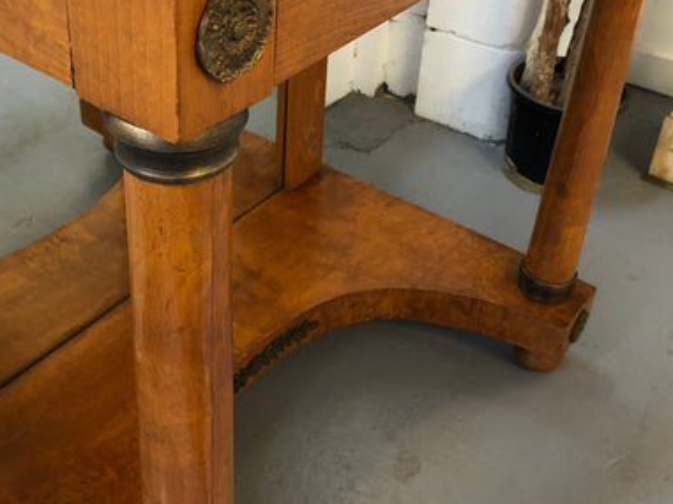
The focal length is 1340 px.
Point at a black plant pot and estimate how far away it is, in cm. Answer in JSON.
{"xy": [532, 131], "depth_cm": 238.5}
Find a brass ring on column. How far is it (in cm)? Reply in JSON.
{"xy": [175, 154], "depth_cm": 98.3}
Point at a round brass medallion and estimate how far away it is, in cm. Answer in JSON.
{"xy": [234, 29], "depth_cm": 93.3}
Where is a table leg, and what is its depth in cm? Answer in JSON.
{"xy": [594, 92], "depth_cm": 175.1}
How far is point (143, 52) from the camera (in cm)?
91.7
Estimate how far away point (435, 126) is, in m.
2.702
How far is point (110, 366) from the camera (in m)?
1.757
